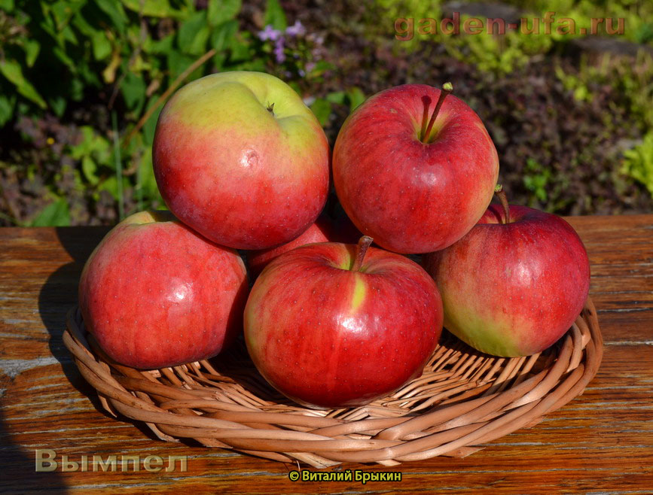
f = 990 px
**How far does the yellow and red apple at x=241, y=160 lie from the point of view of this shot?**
38.4 centimeters

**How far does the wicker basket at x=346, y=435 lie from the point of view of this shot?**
36.0 centimeters

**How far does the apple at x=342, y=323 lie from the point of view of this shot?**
36.3 centimeters

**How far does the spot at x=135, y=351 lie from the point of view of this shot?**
39.3 centimeters

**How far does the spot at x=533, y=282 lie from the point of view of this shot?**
40.6 centimeters

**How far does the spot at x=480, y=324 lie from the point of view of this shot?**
41.7 centimeters

